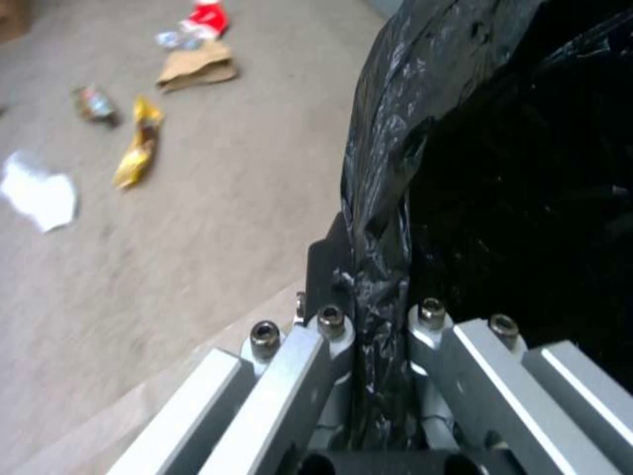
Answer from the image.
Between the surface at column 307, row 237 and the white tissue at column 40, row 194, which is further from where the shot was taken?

The white tissue at column 40, row 194 is farther.

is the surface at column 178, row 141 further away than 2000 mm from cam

no

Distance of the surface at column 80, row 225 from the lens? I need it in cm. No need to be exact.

I'd estimate 63 cm.

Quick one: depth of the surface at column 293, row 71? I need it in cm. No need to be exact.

Somewhere near 76 cm.

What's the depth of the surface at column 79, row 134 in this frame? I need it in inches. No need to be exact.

The camera is 31 in from the surface at column 79, row 134.

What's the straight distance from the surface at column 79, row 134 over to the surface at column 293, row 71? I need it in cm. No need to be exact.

approx 53 cm

